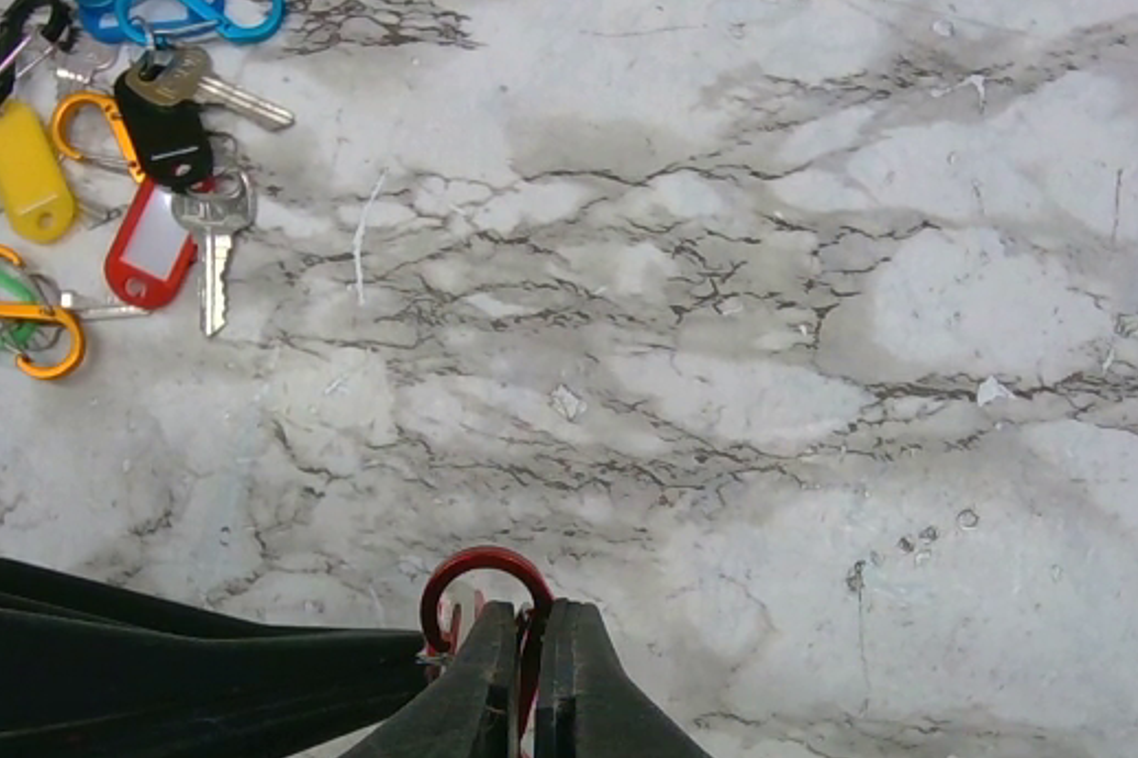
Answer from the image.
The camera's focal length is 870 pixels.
Question: If this photo were mirrored left-to-right, would the silver key seen at <220, 212> then appear to the right of the yellow tag seen at <12, 139>?
Answer: no

Question: If this photo were rotated a full 360 degrees, would the yellow tag seen at <12, 139> end up to the left or right of the silver key seen at <220, 212>?
Answer: left

